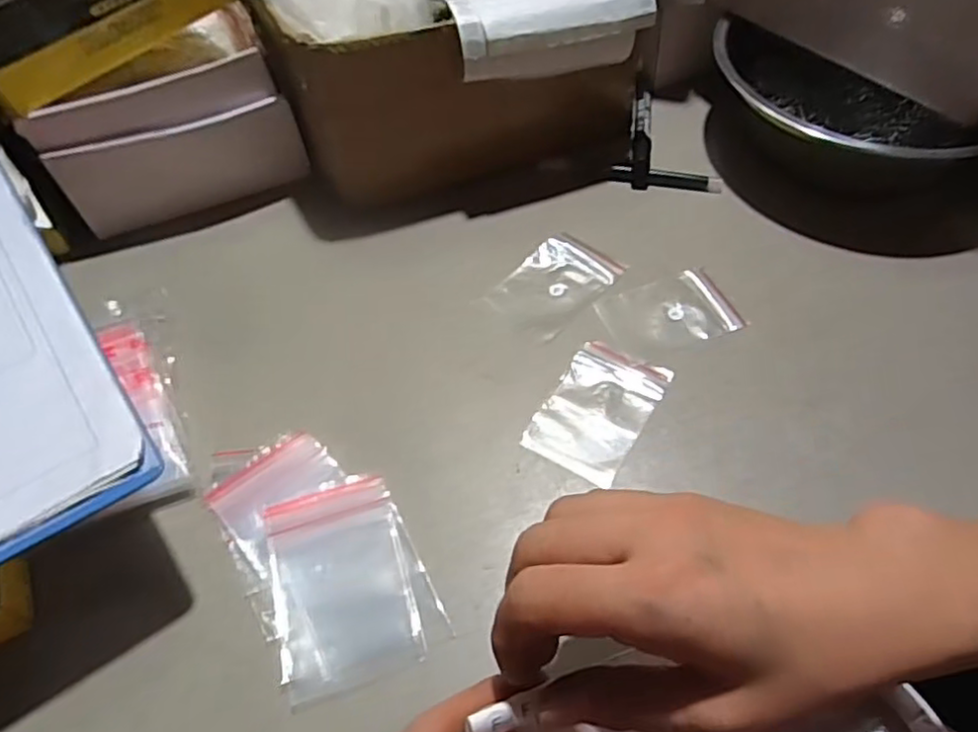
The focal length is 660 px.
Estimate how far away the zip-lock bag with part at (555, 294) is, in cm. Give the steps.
Opposite edges: (511, 325), (593, 249)
True size ≈ 7.6 cm
Size in the image = √((593 - 511)² + (325 - 249)²) = 112 px
Depth = focal length × true size / size in the image = 660 × 7.6 / 112 = 44.8 cm
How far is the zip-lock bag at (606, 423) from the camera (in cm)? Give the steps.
Opposite edges: (627, 356), (562, 469)
True size ≈ 7.8 cm
Size in the image = √((627 - 562)² + (469 - 356)²) = 130 px
Depth = focal length × true size / size in the image = 660 × 7.8 / 130 = 39.6 cm
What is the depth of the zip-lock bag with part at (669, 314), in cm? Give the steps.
Opposite edges: (598, 317), (733, 306)
True size ≈ 9.0 cm
Size in the image = √((733 - 598)² + (317 - 306)²) = 135 px
Depth = focal length × true size / size in the image = 660 × 9.0 / 135 = 44.0 cm
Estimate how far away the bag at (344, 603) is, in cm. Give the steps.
Opposite edges: (323, 488), (358, 685)
True size ≈ 9.8 cm
Size in the image = √((358 - 323)² + (685 - 488)²) = 200 px
Depth = focal length × true size / size in the image = 660 × 9.8 / 200 = 32.3 cm
